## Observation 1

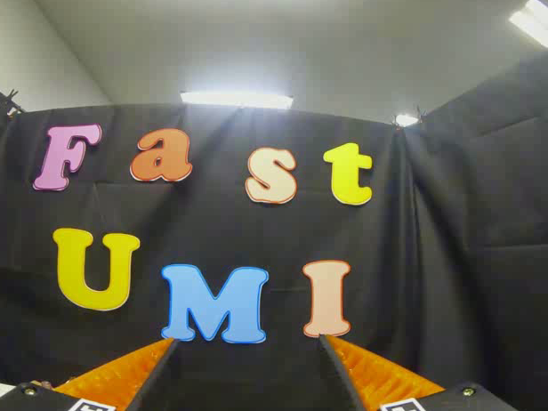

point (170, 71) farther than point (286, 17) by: 0.66 meters.
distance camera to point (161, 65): 2.50 meters.
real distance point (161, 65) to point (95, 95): 0.96 meters.
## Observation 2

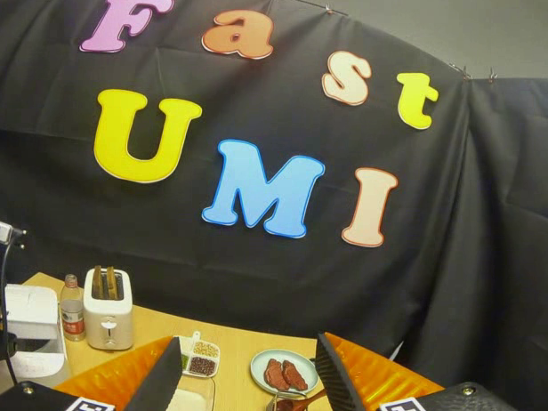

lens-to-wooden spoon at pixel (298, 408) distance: 0.44 meters.
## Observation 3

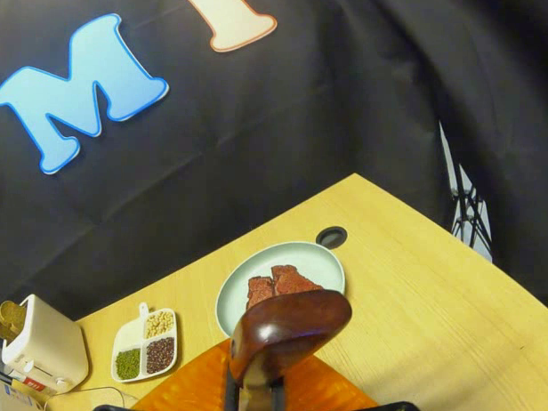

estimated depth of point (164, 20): 0.46 meters.
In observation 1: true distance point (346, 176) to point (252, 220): 0.43 meters.
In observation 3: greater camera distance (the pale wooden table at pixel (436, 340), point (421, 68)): Point (421, 68).
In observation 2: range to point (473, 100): 0.97 meters.
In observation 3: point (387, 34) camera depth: 0.50 meters.
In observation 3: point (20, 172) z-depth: 0.46 meters.
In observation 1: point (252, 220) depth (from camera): 0.97 meters.
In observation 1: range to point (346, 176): 1.11 meters.
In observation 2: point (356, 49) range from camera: 0.90 meters.
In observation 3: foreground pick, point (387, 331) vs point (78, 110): Point (387, 331).
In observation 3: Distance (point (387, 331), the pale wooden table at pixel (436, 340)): 0.06 meters.
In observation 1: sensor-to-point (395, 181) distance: 1.12 meters.
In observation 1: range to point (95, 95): 2.67 meters.
